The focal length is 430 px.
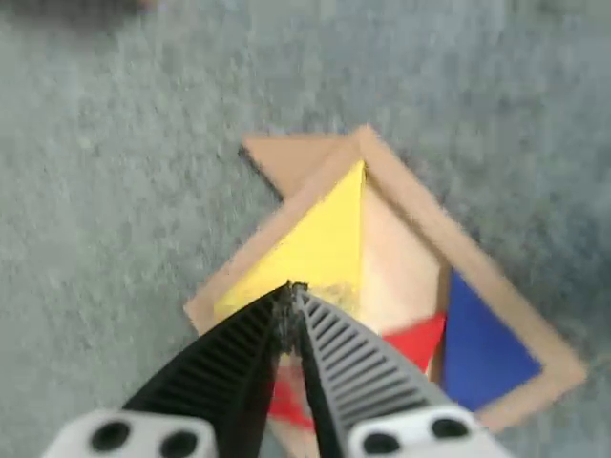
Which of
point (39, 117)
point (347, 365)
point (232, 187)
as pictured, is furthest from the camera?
point (39, 117)

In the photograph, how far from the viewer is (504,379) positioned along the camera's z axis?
0.552ft

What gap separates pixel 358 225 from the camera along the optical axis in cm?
17.4

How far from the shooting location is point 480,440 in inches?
2.79

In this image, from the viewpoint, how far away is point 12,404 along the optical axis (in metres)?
0.28

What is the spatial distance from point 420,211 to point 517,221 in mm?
35

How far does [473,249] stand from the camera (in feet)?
0.54

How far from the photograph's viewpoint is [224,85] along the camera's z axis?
0.641 ft

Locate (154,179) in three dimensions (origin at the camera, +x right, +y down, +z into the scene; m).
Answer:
(-0.075, -0.024, 0.216)

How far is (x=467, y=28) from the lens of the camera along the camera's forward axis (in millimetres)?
159

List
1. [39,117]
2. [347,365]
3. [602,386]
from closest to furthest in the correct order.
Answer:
[347,365] < [602,386] < [39,117]

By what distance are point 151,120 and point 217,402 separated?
0.536ft

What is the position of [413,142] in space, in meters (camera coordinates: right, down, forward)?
(0.043, -0.034, 0.171)

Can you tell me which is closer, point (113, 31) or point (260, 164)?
point (260, 164)

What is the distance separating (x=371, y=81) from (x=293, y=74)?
1.34 inches

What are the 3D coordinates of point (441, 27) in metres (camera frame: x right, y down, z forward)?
(0.051, -0.075, 0.161)

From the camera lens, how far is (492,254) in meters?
0.17

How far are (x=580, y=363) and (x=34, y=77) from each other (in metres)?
0.29

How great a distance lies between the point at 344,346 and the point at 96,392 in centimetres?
21.0

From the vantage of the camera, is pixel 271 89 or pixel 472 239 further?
pixel 271 89

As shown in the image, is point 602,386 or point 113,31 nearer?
point 602,386

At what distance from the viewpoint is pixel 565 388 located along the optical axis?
162 mm

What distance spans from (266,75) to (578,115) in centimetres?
12.1
